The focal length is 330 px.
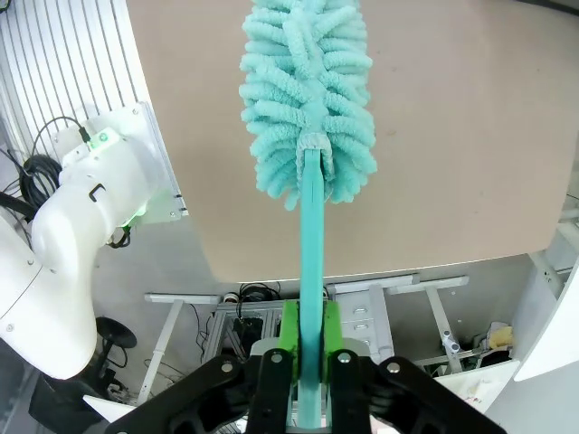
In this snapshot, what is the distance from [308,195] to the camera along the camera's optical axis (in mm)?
126

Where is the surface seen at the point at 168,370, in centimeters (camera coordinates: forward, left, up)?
(237.8, 97.7, -120.2)

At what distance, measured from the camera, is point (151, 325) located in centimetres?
208.4

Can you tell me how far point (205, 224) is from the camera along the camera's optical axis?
465 millimetres

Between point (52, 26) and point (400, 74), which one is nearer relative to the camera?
point (400, 74)

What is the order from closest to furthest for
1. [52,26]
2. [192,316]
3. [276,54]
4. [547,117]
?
[276,54] < [547,117] < [52,26] < [192,316]

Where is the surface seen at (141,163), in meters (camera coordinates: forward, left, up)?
(0.521, 0.253, 0.105)

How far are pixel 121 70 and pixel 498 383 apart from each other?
1787 mm

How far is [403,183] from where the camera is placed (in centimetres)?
40.7

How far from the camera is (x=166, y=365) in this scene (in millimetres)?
2341

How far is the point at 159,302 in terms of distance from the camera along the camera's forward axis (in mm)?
1927

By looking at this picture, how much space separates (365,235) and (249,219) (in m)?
0.165

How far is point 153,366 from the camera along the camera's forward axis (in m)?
1.559

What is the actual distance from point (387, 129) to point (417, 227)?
0.154 meters

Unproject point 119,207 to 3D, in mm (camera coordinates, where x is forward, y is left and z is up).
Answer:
(461, 260, 25)

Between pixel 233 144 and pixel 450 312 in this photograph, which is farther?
pixel 450 312

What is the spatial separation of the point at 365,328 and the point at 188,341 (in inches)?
51.13

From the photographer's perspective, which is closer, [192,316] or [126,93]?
[126,93]

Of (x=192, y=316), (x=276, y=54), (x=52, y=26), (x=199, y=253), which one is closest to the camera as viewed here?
(x=276, y=54)

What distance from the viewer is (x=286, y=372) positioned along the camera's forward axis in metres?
0.095

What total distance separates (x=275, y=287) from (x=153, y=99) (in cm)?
150.8

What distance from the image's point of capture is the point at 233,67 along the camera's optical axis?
0.340 metres

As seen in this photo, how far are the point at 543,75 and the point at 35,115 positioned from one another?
88.5 centimetres
